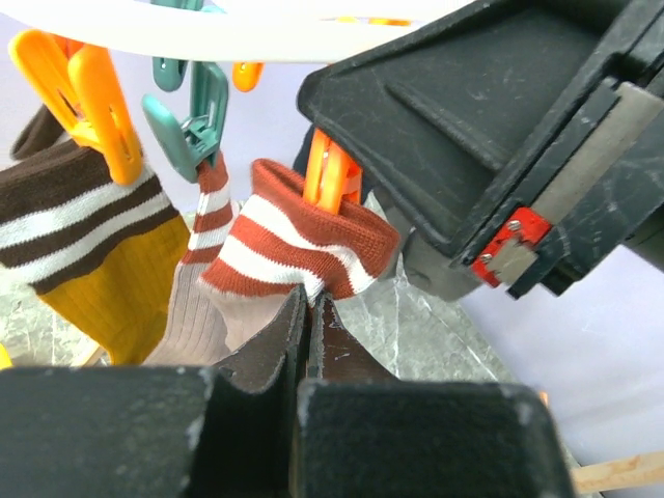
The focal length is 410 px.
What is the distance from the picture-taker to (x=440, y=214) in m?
0.11

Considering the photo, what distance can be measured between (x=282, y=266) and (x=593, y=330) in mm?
562

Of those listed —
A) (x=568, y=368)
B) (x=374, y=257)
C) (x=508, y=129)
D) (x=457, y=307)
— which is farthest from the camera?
(x=457, y=307)

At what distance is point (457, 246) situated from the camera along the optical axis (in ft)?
0.32

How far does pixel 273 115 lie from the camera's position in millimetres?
614

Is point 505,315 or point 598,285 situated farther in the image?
point 505,315

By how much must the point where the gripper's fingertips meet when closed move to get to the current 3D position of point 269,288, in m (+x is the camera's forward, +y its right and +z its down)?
(-0.002, -0.016, -0.004)

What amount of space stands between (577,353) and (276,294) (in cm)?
58.1

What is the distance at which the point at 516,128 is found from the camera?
0.10 metres

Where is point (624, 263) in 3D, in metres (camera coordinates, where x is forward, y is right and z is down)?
(0.493, 0.360, 0.014)

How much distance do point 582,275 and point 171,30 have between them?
0.11 m

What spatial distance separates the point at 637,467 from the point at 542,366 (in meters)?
0.22

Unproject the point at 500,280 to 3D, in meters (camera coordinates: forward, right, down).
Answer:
(0.093, 0.039, 0.007)

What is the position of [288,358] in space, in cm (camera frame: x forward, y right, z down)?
(8.5, -0.9, 2.2)

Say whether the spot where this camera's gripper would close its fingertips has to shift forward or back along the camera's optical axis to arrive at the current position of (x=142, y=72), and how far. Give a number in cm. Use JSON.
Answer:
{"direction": "forward", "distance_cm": 31.6}

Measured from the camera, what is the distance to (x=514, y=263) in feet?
0.29

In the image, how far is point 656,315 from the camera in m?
0.48

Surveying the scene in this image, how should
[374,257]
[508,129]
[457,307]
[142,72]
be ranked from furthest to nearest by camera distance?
[457,307] > [142,72] > [374,257] > [508,129]

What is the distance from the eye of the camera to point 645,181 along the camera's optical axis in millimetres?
71

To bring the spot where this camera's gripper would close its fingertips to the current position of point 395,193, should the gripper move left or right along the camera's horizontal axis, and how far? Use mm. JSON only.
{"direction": "right", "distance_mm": 24}

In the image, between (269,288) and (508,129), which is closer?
(508,129)

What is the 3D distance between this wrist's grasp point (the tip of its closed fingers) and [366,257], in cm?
2.7

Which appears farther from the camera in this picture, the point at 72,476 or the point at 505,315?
the point at 505,315

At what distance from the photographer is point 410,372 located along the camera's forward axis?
59.9 centimetres

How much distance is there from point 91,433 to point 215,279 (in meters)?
0.13

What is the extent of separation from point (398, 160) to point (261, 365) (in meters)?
0.07

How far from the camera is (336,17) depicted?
0.13m
